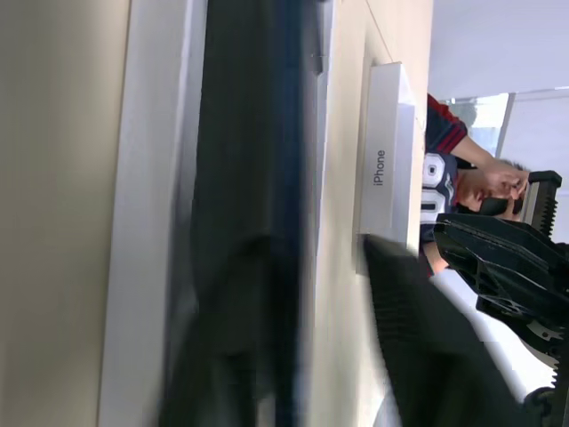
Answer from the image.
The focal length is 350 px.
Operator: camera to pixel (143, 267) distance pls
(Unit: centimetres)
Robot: Its depth is about 9.5 cm.
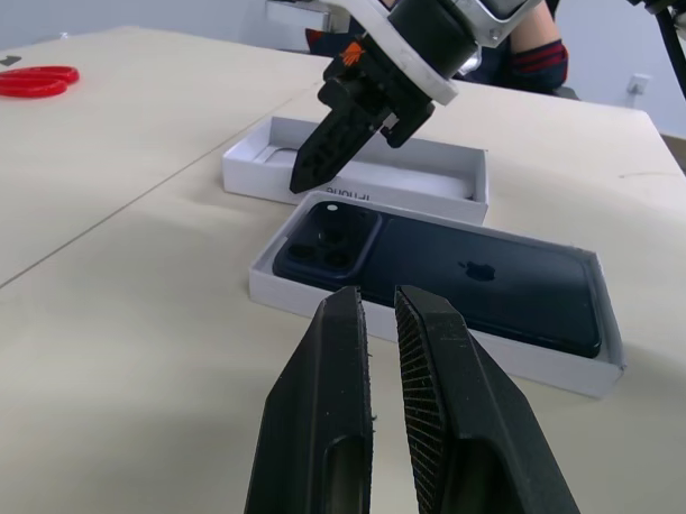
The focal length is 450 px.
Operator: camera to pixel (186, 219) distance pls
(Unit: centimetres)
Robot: Its depth is about 30.3 cm.
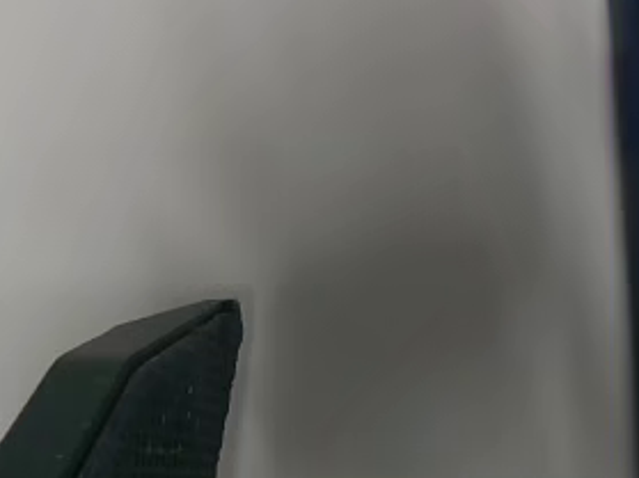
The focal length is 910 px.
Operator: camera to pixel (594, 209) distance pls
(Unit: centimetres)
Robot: Its depth is about 11.9 cm.
